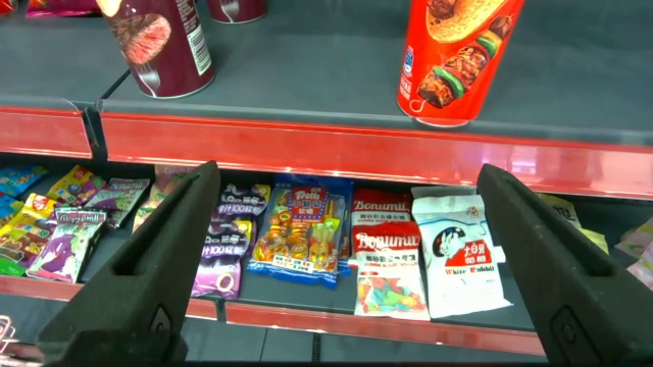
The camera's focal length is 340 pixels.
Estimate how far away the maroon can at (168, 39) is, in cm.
25.7
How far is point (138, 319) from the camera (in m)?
0.071
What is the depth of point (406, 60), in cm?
23.7
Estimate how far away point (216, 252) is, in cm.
61.9
